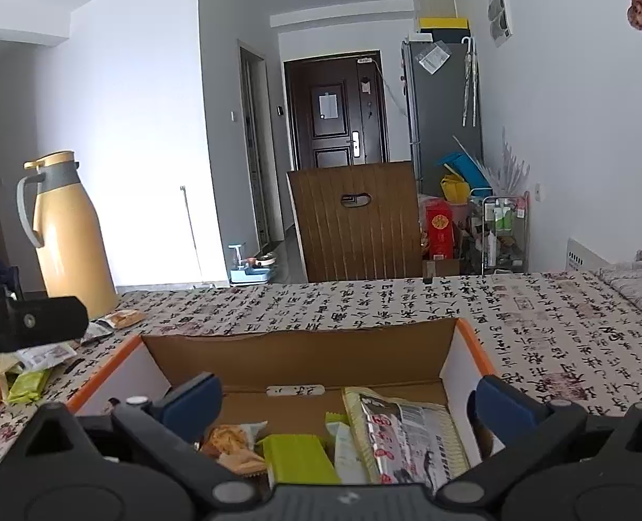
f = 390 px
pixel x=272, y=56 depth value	4.13 meters
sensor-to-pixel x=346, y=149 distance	4.68 meters
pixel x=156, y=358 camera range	0.39 meters
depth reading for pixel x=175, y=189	2.78 meters
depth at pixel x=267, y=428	0.33 meters
